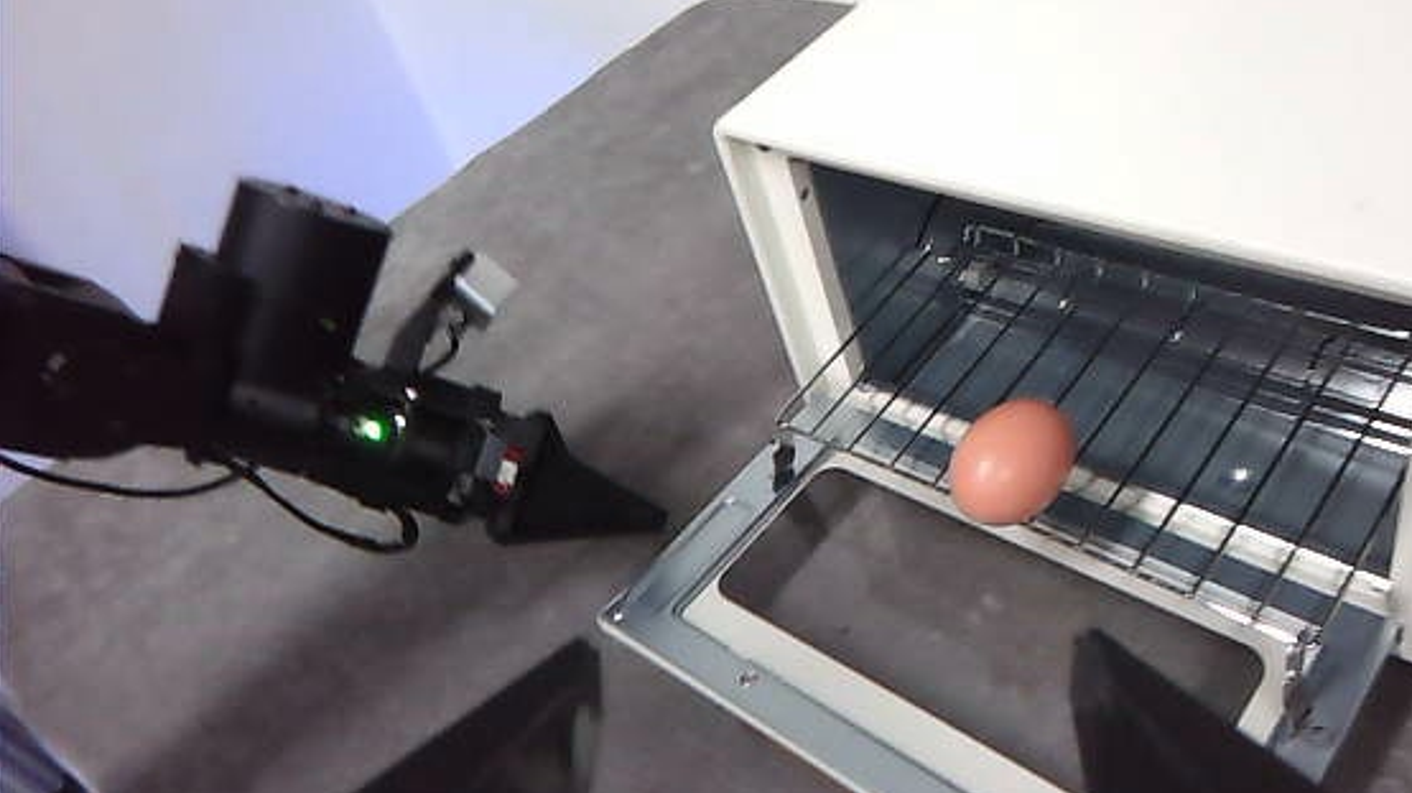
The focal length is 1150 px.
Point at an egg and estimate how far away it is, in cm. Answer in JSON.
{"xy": [1013, 457], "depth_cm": 46.5}
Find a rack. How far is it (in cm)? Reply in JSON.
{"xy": [1239, 419], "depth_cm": 53.7}
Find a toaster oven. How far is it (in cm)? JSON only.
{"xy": [1267, 197], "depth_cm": 36.8}
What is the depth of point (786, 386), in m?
0.661
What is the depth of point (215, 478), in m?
0.696
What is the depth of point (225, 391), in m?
0.455
